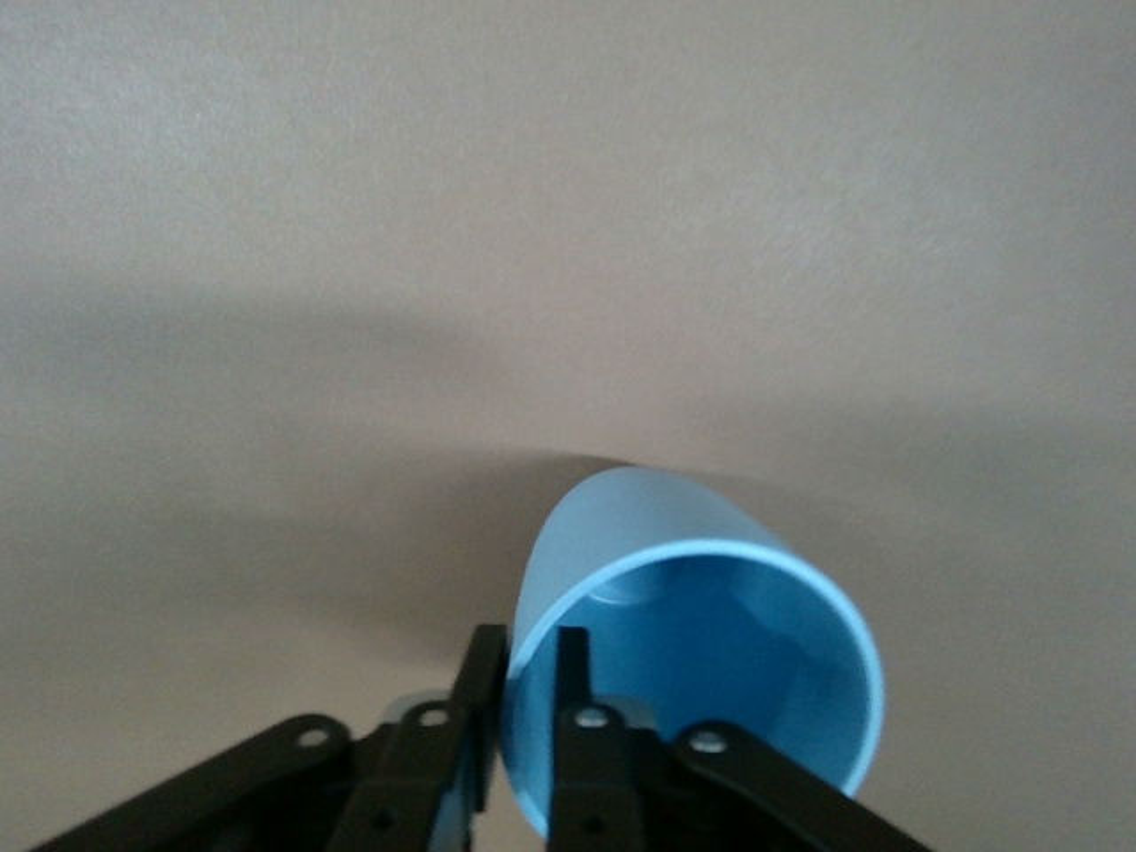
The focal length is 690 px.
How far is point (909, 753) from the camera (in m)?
0.253
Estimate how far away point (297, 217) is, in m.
0.207
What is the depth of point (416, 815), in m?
0.088
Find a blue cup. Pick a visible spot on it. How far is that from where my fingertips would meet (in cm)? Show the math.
Where the fingertips would meet: pixel (530, 693), depth ~ 16.4 cm
Blue cup: pixel (712, 622), depth ~ 21.3 cm
Forward = object depth - fingertip depth = 21.3 - 16.4 = 4.9 cm
Right of the fingertips ~ 5.3 cm
Down from the fingertips ~ -0.4 cm
Straight-line distance = sqrt(forward**2 + right**2 + down**2) = sqrt(4.9**2 + 5.3**2 + (-0.4)**2) = 7.2 cm
